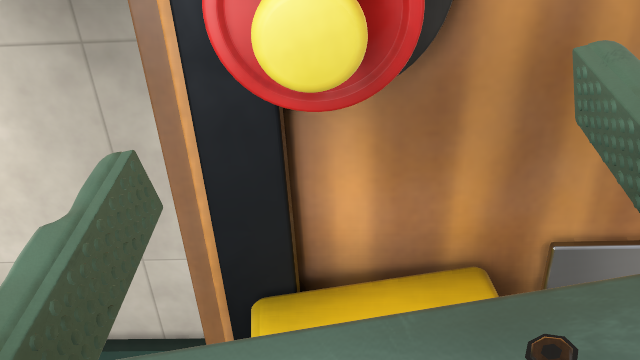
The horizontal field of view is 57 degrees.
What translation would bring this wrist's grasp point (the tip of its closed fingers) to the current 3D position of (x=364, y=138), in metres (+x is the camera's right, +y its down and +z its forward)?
(0.014, -0.008, 0.132)

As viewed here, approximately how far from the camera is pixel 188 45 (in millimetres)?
245

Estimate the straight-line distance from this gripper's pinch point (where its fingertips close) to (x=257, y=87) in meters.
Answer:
0.065

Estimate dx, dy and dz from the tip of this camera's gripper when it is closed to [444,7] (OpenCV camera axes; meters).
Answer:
(0.043, -0.058, 0.085)

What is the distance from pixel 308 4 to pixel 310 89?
0.084ft

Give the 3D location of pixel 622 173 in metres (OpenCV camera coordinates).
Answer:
(0.061, -0.001, 0.120)

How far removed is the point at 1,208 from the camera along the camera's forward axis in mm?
1488

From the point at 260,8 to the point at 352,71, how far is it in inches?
1.26

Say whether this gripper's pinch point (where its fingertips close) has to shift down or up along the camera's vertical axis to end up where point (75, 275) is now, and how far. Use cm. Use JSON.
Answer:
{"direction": "down", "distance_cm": 3.1}

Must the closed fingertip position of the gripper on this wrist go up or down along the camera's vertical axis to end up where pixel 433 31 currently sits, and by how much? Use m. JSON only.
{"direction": "up", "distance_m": 0.049}

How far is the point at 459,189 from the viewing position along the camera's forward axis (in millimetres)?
298

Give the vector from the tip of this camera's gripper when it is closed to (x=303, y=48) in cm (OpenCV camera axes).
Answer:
(-1.2, -2.6, 1.8)

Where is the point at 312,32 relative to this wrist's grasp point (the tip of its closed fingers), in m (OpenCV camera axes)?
(-0.009, -0.030, 0.015)

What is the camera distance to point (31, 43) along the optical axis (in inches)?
49.04

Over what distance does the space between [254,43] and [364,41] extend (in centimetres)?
3.2

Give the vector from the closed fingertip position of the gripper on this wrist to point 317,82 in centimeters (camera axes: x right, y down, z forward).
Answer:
(-0.8, -1.7, 2.4)

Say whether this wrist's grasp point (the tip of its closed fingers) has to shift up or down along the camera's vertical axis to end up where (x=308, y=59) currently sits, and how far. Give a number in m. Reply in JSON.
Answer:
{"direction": "up", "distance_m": 0.023}

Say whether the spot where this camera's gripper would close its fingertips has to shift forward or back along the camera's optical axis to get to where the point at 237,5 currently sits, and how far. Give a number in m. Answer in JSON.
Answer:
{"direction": "forward", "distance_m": 0.041}

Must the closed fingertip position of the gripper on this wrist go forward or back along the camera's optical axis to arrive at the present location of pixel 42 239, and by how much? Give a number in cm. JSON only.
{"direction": "back", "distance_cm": 2.5}

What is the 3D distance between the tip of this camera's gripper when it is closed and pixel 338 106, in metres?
0.060
